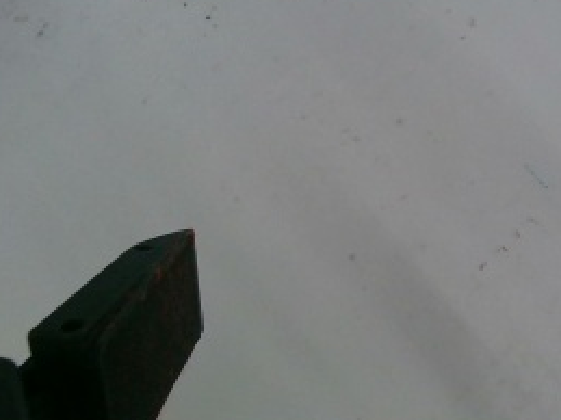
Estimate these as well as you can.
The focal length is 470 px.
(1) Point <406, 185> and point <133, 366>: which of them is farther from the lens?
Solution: Point <406, 185>.
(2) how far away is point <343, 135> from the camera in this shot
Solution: About 10.0 in.
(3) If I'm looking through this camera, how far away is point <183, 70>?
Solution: About 11.0 in.
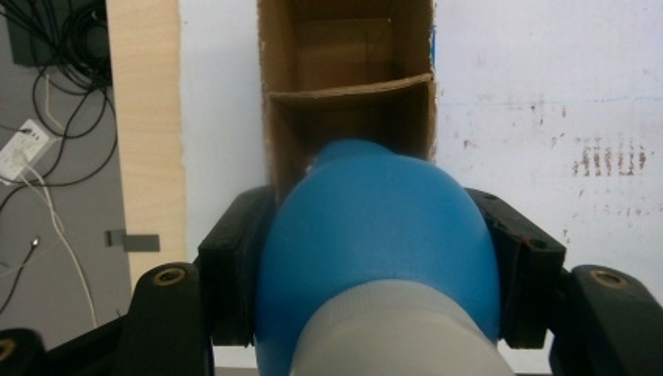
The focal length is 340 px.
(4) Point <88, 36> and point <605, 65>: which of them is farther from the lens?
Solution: Point <88, 36>.
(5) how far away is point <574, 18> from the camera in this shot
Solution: About 13.1 in.
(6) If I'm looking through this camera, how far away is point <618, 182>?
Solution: About 13.9 in.
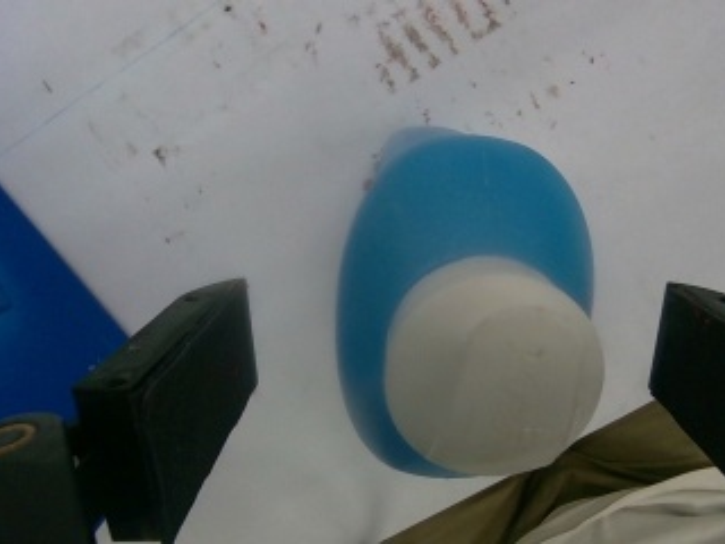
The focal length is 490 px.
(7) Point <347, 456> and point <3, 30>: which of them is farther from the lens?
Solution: Point <347, 456>.
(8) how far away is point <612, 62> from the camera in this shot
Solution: About 9.1 in.
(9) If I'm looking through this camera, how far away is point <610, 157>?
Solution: About 9.6 in.
